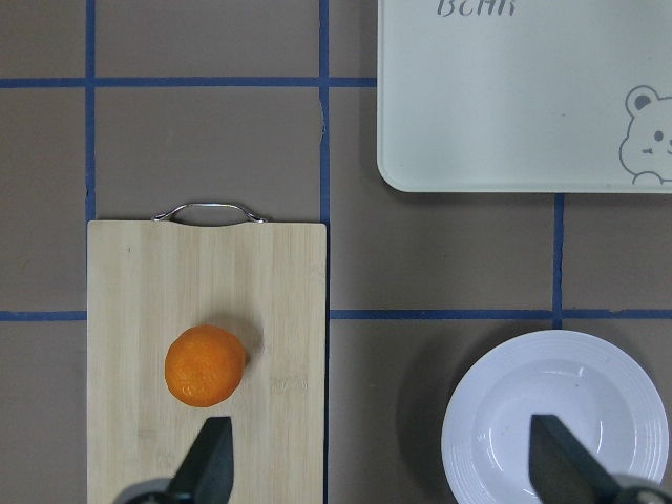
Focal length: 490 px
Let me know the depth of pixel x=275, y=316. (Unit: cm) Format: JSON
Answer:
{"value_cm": 49.3}
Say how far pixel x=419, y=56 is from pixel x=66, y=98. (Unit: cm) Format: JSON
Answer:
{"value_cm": 36.5}
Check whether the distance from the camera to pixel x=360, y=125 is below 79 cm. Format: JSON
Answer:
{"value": true}
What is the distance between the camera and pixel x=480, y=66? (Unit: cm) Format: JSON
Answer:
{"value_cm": 49.5}
